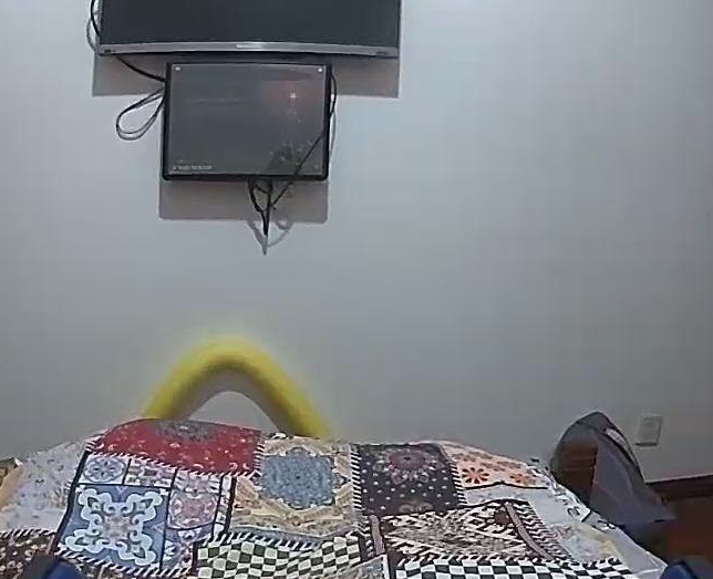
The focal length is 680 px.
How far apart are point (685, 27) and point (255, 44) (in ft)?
4.24

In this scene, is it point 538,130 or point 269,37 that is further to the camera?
point 538,130

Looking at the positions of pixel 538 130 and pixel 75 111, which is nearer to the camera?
pixel 75 111

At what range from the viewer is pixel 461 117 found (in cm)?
174.5

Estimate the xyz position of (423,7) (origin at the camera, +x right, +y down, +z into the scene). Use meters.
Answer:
(0.171, -0.750, 1.689)

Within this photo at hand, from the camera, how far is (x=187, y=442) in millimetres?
993

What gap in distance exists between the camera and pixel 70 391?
1.67 m

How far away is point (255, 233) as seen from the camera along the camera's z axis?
1699 millimetres

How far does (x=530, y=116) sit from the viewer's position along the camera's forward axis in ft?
5.83

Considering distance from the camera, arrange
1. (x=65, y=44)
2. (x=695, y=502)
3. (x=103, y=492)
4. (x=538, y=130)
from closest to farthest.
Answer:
(x=103, y=492) < (x=65, y=44) < (x=538, y=130) < (x=695, y=502)

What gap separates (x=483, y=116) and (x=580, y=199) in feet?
1.20

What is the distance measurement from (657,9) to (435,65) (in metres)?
0.75

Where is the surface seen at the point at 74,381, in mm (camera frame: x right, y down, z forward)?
(-738, 226, 1664)

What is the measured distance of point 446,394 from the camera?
1843 millimetres

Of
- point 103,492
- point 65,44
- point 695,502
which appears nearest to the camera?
point 103,492

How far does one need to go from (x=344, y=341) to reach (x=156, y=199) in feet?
1.99

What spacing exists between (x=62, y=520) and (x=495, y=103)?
1.46 meters

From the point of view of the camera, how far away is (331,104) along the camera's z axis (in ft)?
5.30

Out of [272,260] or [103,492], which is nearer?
[103,492]

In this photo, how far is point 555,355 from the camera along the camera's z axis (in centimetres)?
188.8

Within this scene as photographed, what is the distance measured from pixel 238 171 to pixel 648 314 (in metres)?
1.25

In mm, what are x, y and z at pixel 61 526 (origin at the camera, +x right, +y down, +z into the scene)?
(-381, 294, 775)

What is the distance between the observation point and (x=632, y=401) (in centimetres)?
196.0
